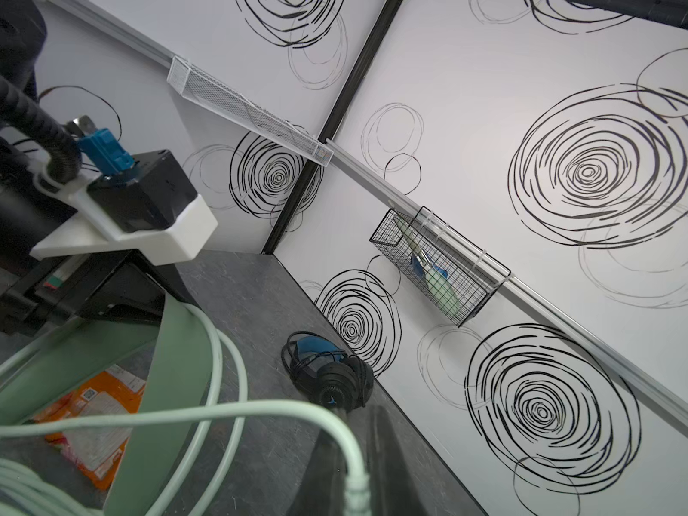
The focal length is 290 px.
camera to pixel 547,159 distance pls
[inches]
24.5 in or so.
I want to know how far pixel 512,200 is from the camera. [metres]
Looks like 0.661 m.
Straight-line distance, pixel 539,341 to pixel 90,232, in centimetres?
I get 75.7 cm.
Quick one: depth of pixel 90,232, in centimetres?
16.3 cm, roughly.
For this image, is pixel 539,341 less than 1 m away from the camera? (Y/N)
Y.
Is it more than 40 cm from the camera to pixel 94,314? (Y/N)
N.
